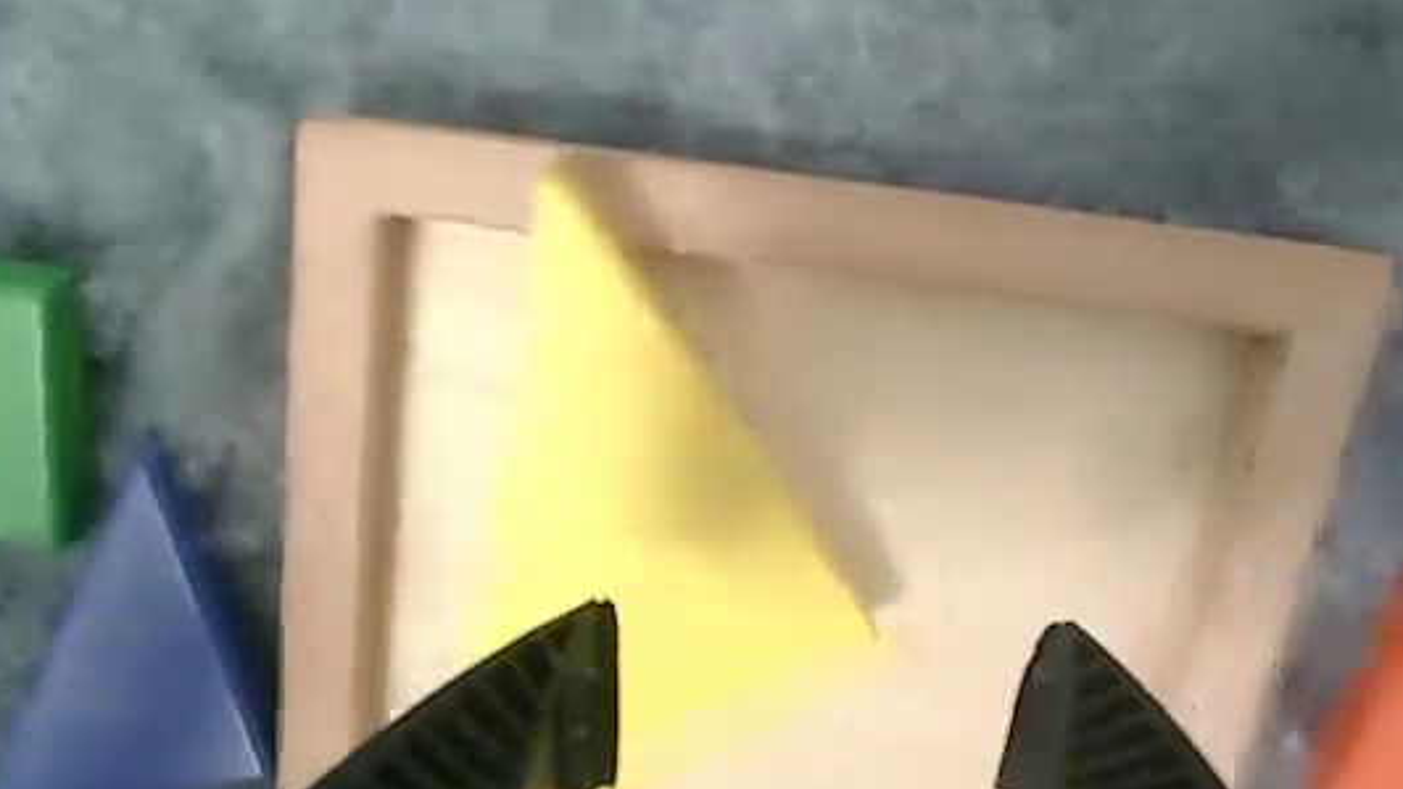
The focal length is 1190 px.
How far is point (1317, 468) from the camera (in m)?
0.139
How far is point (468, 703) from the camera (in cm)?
10.8
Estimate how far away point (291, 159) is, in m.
0.145
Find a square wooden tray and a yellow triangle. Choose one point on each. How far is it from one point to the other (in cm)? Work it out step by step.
Square wooden tray: at (1035, 415), depth ≈ 14.4 cm
Yellow triangle: at (642, 497), depth ≈ 14.6 cm
Gap in the image plane ≈ 4.9 cm
Depth gap = 14.6 − 14.4 = 0.2 cm
Straight-line distance = √(gap in the image plane² + depth gap²) = √(4.9² + 0.2²) = 4.9 cm
